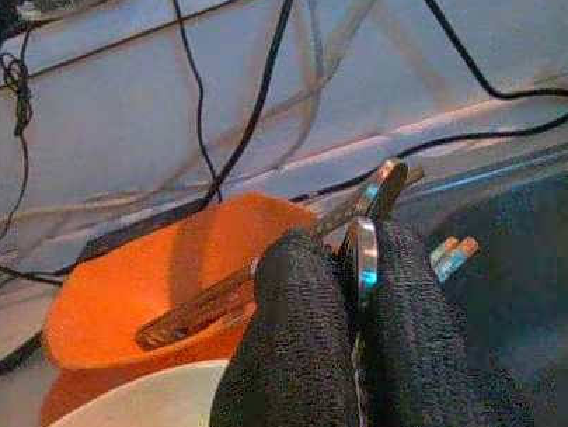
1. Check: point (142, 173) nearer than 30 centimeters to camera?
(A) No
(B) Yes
(A) No
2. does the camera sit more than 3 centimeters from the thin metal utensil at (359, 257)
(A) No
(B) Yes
(B) Yes
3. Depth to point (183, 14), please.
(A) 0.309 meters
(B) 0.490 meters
(B) 0.490 meters
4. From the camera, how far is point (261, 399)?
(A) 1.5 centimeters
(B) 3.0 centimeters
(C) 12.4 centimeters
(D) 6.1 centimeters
(D) 6.1 centimeters
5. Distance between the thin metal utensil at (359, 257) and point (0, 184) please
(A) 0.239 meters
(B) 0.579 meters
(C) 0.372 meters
(B) 0.579 meters
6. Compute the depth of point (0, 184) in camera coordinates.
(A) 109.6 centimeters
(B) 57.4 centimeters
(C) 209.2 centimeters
(B) 57.4 centimeters
